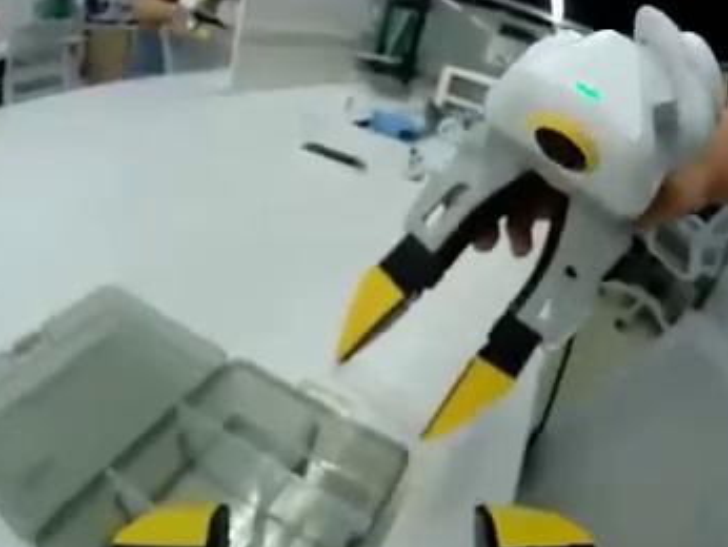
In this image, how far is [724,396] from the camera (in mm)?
188

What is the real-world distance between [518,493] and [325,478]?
15.0cm

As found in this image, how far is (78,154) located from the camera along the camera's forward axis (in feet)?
1.90

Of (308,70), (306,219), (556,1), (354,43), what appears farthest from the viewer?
(556,1)

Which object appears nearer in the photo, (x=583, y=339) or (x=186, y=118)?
(x=186, y=118)

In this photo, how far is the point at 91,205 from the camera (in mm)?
453

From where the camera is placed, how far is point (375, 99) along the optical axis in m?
1.44

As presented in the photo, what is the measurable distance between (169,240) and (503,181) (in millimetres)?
350

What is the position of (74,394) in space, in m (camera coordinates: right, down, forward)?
(-0.184, 0.073, 0.234)

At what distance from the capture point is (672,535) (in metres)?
0.17

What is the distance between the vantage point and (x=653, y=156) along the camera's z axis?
0.13 metres

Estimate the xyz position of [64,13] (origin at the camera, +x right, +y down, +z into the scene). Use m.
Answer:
(-2.336, -2.178, 2.532)

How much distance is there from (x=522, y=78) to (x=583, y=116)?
0.090 ft

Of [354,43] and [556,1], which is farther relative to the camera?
[556,1]

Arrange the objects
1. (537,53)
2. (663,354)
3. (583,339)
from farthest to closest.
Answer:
(583,339) → (663,354) → (537,53)

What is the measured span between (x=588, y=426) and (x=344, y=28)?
163.4 centimetres

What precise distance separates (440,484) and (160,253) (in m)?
0.33

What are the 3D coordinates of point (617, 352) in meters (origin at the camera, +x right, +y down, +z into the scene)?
(1.417, 0.403, 2.176)

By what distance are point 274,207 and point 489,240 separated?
372 mm

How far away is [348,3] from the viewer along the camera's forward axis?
1.46 m

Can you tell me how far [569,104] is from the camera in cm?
13.0

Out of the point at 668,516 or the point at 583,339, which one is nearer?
the point at 668,516

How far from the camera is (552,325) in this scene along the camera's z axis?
18.1 cm
